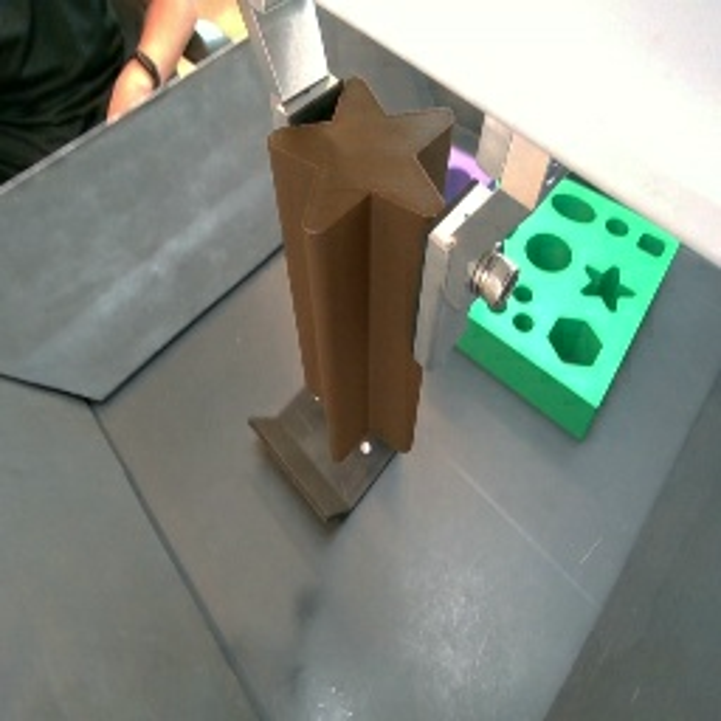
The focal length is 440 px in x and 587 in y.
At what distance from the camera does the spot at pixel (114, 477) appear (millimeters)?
460 mm.

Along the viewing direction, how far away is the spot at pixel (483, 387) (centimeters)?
49.3 cm.

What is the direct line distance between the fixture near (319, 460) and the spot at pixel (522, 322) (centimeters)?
24.8 cm.

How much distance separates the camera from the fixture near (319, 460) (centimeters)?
46.1 cm.

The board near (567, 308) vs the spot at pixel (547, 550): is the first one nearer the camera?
No.

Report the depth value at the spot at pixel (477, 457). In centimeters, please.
45.4 cm.

